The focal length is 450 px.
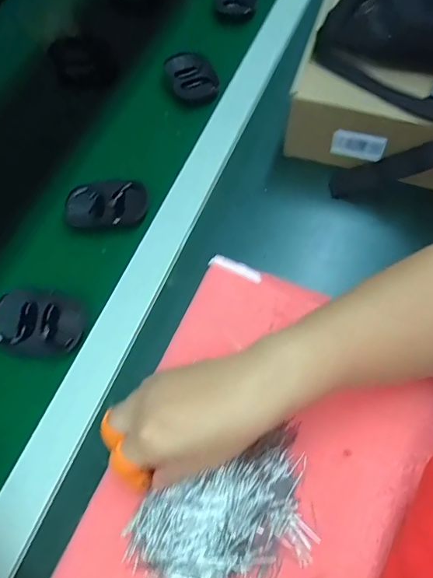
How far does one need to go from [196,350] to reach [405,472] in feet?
0.633

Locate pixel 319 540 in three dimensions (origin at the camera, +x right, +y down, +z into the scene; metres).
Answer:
(0.075, 0.182, 0.323)

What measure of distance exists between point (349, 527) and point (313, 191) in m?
0.321

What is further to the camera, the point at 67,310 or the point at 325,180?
the point at 325,180

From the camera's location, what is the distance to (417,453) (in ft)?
1.137

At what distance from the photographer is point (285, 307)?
1.328 feet

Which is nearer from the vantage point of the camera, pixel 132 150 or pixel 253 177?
pixel 253 177

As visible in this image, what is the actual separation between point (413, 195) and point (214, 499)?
13.80 inches

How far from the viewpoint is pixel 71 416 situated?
39.9 centimetres

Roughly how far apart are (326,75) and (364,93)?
0.045 m

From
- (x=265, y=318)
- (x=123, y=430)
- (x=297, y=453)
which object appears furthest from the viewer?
(x=265, y=318)

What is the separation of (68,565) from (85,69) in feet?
1.823

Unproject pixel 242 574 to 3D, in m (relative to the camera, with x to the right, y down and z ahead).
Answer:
(0.018, 0.202, 0.315)

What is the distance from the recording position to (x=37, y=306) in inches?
16.62

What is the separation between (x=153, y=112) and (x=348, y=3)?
242 mm

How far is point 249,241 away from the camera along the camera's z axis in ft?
1.549

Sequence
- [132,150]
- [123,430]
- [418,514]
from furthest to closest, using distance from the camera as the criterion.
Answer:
[132,150] → [123,430] → [418,514]

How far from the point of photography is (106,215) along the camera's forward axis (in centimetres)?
47.0

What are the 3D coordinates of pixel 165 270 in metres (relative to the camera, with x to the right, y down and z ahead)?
(-0.052, -0.019, 0.450)

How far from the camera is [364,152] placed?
466 mm

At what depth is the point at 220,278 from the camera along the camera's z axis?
1.380 ft

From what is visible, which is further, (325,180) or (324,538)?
(325,180)

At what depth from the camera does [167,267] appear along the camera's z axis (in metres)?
0.449
